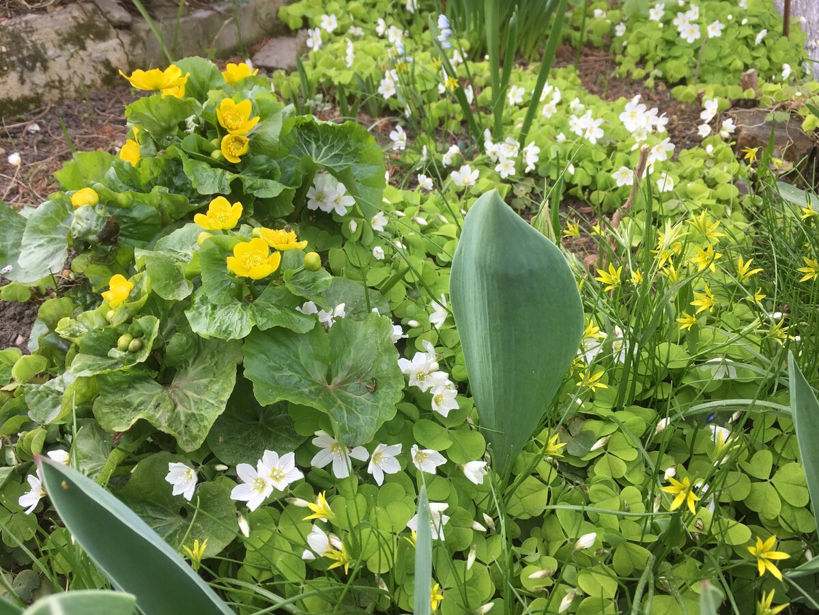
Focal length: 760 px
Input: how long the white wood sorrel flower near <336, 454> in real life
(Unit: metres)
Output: 0.031
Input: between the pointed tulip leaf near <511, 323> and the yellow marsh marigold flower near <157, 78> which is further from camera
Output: yellow marsh marigold flower
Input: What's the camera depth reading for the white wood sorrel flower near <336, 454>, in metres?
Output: 0.428
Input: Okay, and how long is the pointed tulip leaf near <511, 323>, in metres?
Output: 0.142
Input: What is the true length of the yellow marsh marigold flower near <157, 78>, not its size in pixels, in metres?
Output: 0.045
